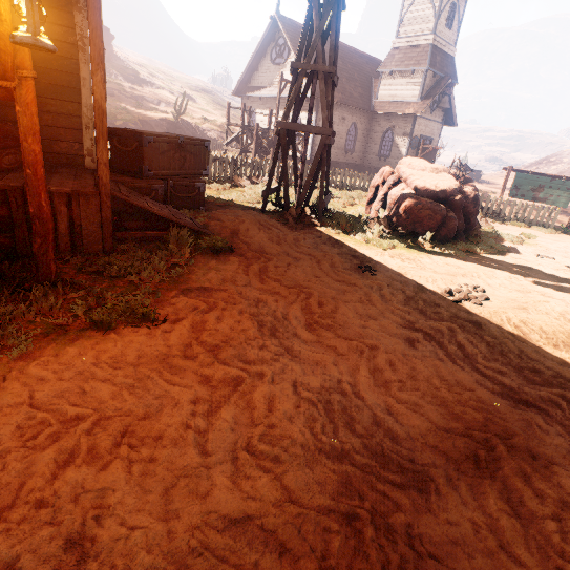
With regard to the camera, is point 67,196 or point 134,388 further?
point 67,196

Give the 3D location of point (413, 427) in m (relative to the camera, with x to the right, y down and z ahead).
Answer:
(1.06, 1.17, 2.77)

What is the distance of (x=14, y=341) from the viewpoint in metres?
3.16

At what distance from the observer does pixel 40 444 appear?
2.32m

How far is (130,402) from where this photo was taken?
2695 millimetres

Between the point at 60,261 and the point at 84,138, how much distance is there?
2.56m

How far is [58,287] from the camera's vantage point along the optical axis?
401cm

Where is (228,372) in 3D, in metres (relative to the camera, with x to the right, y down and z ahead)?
(-0.50, 0.78, 3.12)

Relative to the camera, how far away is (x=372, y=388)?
3.14 m

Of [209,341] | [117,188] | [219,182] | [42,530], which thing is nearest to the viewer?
[42,530]

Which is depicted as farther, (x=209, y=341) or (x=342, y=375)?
(x=209, y=341)

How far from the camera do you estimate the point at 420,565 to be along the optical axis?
6.17 feet

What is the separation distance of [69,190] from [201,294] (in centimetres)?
221

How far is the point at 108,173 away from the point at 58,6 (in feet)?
9.49

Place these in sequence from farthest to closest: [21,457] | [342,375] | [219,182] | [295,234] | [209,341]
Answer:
[219,182] → [295,234] → [209,341] → [342,375] → [21,457]

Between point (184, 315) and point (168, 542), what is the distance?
2.36 metres

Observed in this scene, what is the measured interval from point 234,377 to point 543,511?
95.0 inches

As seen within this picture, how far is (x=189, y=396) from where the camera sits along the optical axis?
281 centimetres

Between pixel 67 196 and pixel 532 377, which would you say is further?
pixel 67 196

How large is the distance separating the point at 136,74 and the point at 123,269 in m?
54.9

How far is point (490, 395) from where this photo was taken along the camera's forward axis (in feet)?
10.6

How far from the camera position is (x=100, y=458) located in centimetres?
226

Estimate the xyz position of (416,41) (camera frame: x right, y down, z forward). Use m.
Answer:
(9.32, -17.30, 22.32)
